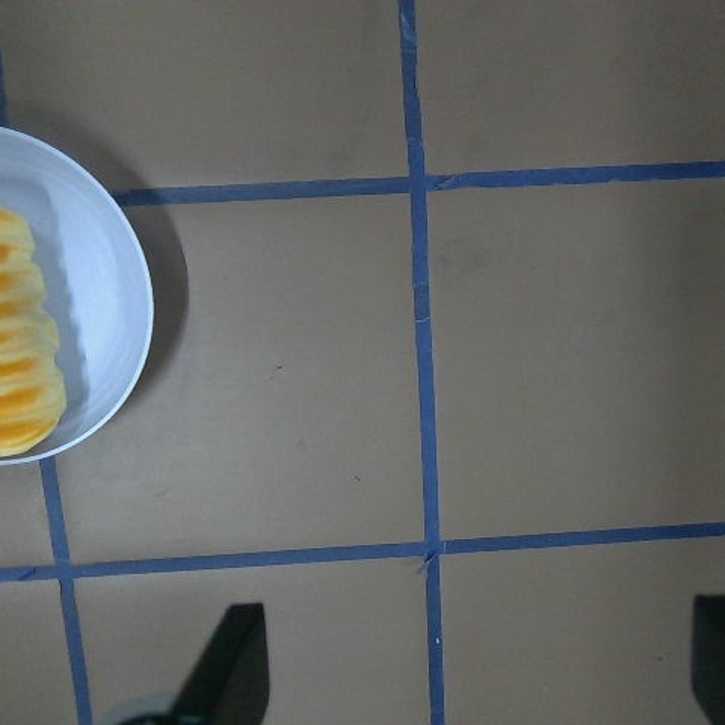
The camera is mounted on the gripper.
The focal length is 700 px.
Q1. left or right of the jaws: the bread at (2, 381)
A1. Left for the bread at (2, 381).

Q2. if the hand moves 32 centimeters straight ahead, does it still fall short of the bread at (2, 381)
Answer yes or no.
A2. No

